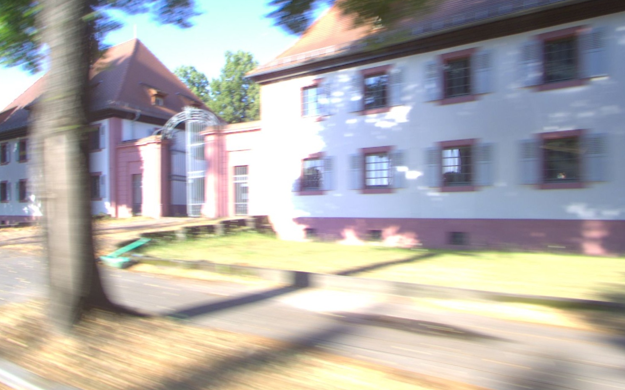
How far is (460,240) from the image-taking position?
14.3 meters

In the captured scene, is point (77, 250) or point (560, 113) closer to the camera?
point (77, 250)

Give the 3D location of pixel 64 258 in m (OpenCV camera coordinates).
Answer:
(-2.48, 0.61, 4.11)

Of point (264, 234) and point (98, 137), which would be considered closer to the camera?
point (98, 137)

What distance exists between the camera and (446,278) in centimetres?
745

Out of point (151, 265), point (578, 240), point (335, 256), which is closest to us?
point (151, 265)

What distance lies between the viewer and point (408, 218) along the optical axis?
599 inches

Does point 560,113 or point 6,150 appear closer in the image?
point 560,113

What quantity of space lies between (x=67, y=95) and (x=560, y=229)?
1330 cm

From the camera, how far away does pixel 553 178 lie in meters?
13.0

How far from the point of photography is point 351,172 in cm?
1645

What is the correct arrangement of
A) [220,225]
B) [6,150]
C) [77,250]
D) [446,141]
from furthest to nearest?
[6,150] → [220,225] → [446,141] → [77,250]

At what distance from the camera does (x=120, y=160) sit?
25268 mm

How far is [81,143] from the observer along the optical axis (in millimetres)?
4095

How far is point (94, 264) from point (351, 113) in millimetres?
13471

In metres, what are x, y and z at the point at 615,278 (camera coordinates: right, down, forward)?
(5.52, 1.47, 7.50)

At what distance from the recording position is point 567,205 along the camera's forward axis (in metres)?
12.6

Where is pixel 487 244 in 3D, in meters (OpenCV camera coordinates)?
(5.79, 1.58, 13.64)

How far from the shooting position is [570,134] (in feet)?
41.2

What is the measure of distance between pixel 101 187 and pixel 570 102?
1325 centimetres

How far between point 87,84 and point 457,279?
640 centimetres

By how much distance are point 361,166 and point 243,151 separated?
6.54 m

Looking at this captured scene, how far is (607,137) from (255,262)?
10.7 metres
